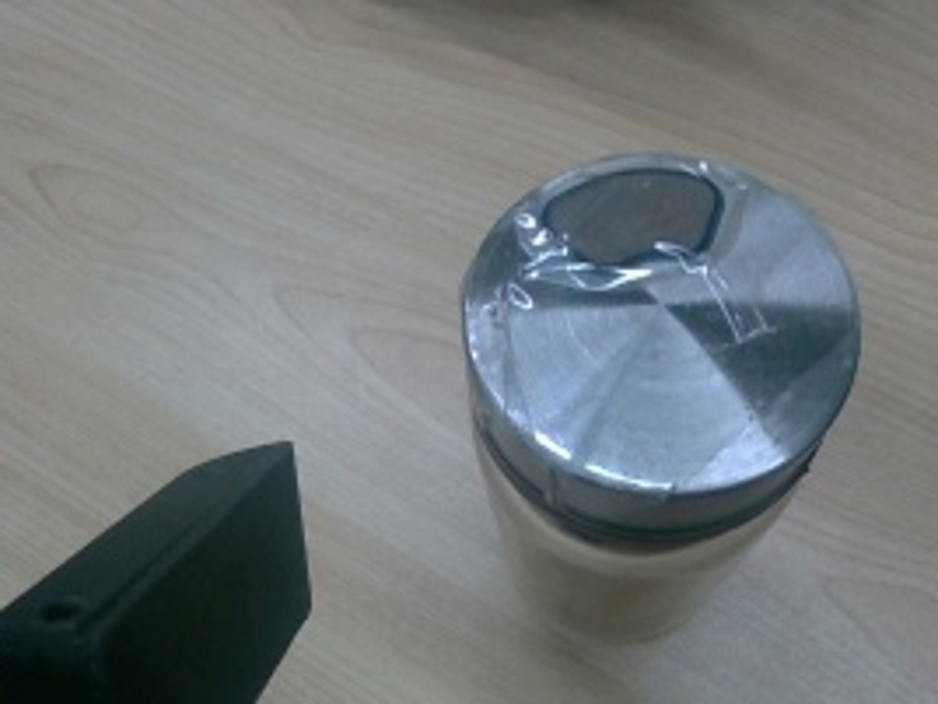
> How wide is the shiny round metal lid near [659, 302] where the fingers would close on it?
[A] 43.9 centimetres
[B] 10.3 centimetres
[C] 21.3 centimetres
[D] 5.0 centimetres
[D] 5.0 centimetres
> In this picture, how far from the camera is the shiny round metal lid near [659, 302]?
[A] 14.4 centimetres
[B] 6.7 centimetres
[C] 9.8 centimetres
[C] 9.8 centimetres
